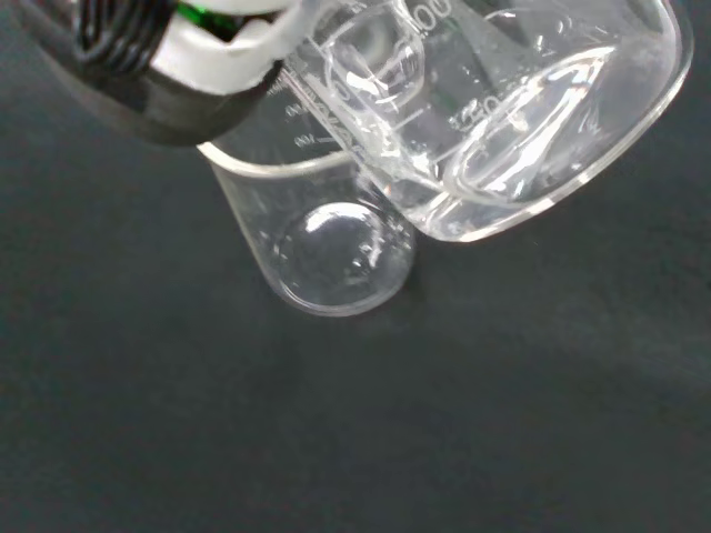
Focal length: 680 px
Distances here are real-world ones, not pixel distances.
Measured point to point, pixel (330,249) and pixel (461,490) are 4 in apart.
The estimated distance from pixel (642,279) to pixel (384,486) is 5 in.
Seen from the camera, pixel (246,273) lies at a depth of 11 in.
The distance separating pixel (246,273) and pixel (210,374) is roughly 2 in.
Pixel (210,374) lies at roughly 10 in from the camera.
